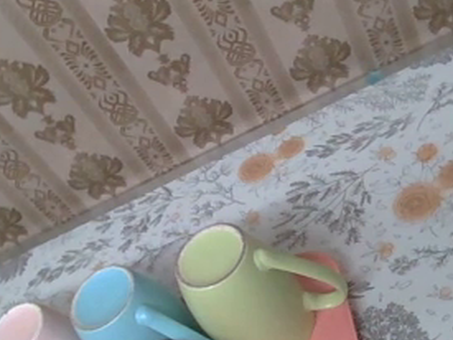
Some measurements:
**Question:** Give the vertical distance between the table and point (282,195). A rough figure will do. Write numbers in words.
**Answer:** Zero centimetres.

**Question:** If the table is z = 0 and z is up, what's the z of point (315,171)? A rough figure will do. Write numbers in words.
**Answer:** Zero centimetres.

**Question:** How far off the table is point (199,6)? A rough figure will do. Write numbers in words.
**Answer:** Fourteen centimetres.

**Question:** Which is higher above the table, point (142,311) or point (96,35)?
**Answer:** Point (96,35).

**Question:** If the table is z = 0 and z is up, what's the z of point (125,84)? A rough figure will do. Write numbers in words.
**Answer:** Eleven centimetres.

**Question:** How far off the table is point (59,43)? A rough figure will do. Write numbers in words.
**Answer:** Eighteen centimetres.

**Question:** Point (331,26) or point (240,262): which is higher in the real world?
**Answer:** Point (240,262).

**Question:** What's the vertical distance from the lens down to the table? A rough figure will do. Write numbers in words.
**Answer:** Forty-two centimetres.

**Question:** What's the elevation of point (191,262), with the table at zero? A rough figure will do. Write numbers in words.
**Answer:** Eleven centimetres.

